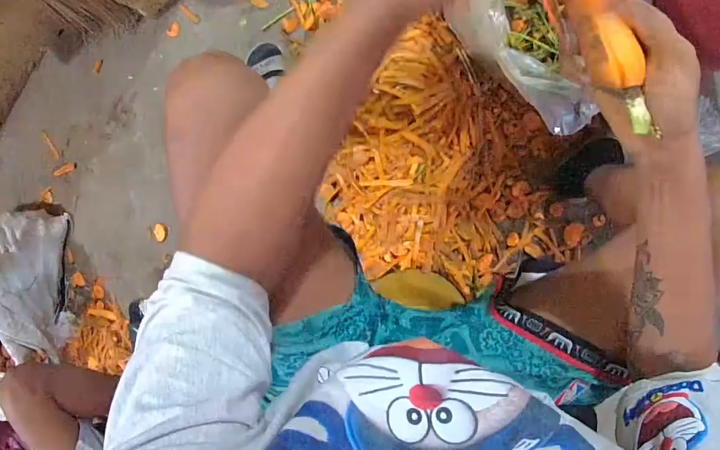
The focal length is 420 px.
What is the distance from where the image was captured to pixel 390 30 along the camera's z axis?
23.2 centimetres

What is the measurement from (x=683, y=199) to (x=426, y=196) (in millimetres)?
593

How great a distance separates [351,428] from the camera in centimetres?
25.2

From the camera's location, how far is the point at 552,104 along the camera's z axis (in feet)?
1.639

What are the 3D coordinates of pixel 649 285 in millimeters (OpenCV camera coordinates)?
(230, 53, 274)

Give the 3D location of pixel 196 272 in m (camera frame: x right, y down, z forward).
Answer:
(-0.112, 0.032, 0.267)

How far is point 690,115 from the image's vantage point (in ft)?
0.622

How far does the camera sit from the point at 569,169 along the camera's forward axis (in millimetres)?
778

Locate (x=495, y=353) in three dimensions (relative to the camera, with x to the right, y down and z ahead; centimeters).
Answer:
(14.4, 14.2, 42.4)

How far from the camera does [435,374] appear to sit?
29.6 cm

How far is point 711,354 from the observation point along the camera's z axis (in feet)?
0.807

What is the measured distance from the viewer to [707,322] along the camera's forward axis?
24.1cm

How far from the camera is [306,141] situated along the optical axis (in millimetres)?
257
